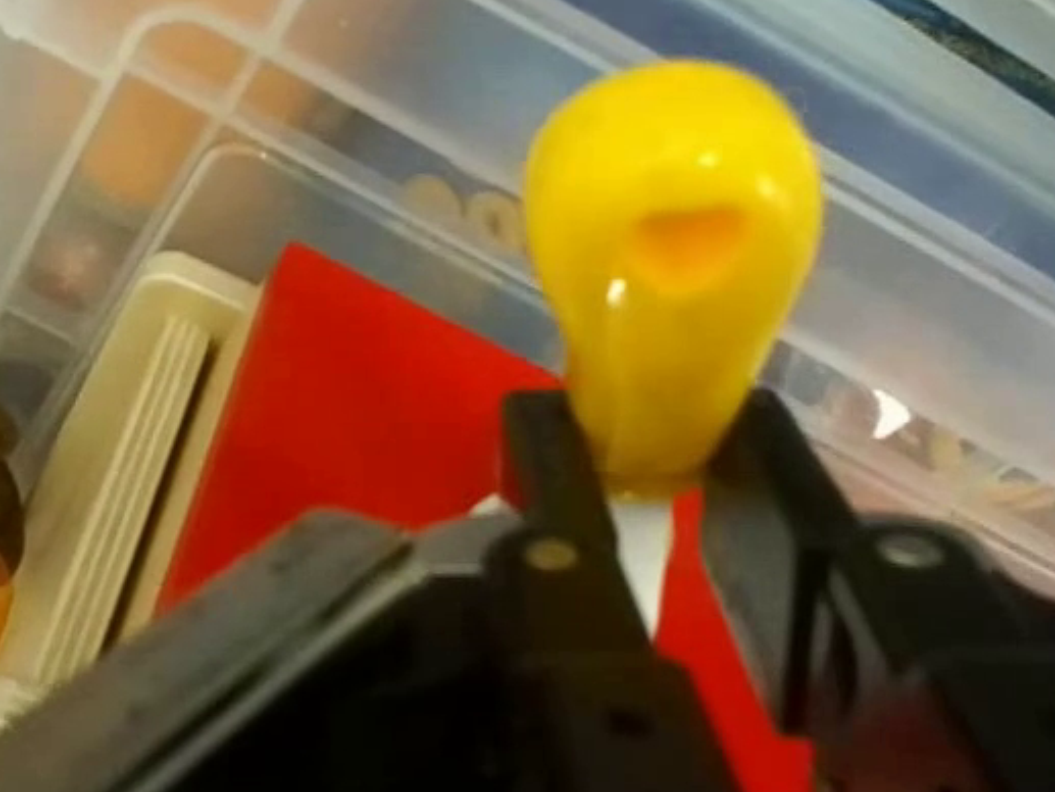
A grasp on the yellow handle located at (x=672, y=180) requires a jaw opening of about 2.7 centimetres.
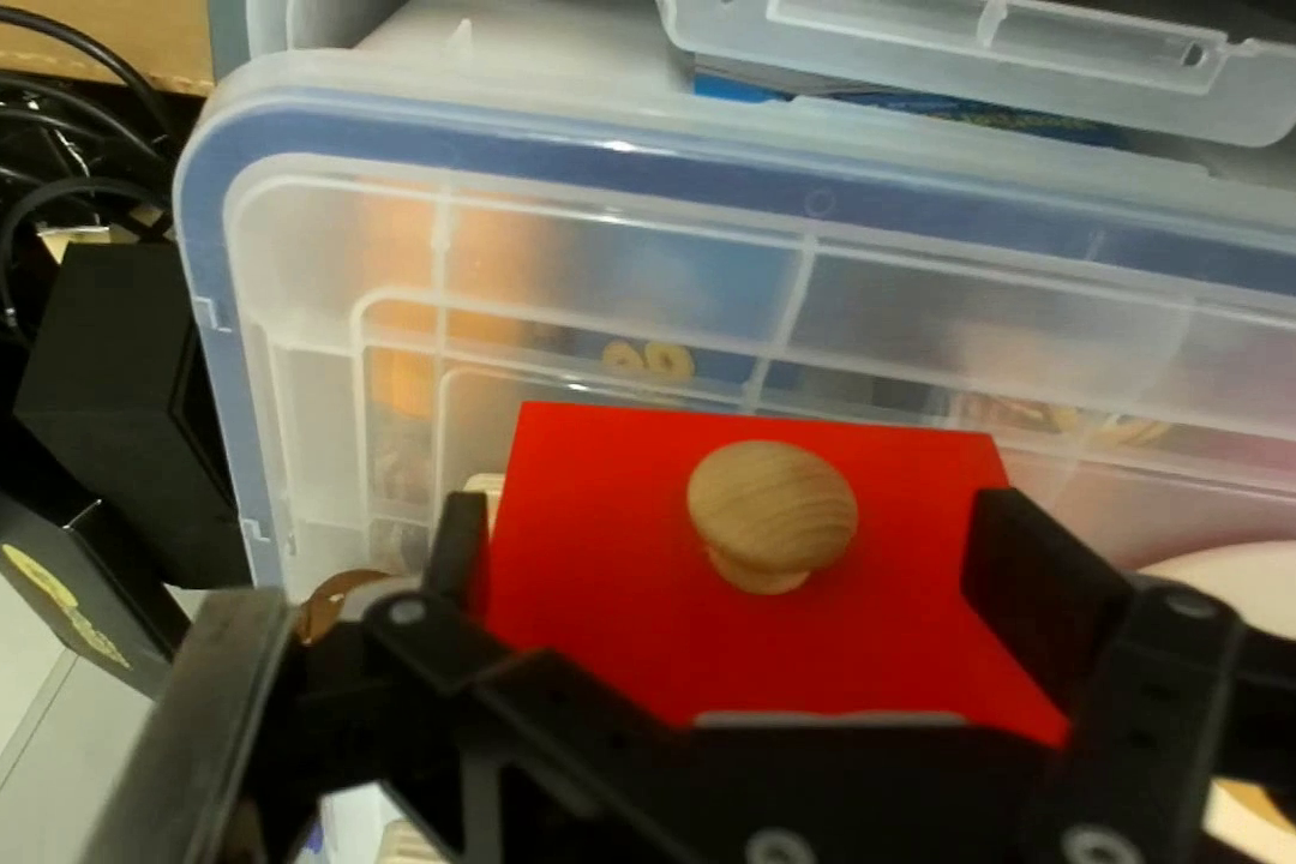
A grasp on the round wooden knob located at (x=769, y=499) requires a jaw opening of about 3.1 centimetres.
